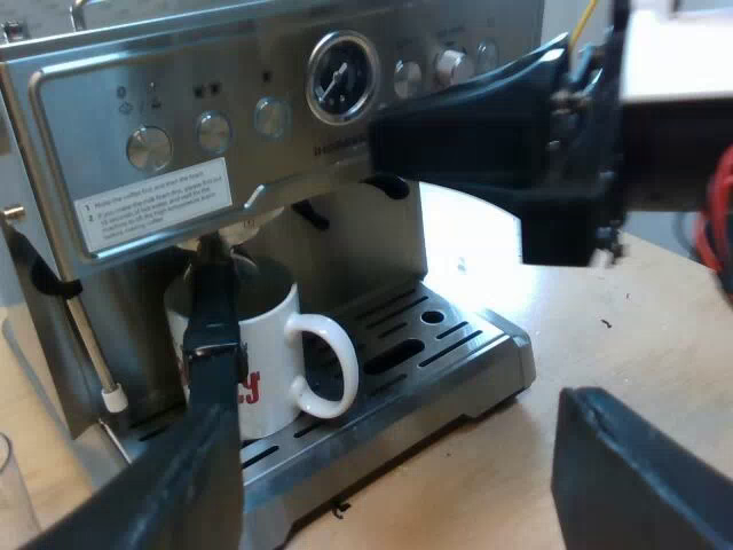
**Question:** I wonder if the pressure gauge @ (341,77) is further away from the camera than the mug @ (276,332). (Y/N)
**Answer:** N

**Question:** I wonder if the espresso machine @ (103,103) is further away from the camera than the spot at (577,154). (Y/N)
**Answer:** Y

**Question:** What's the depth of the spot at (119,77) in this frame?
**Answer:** Around 0.277 m

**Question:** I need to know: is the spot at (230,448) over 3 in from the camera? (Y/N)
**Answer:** Y

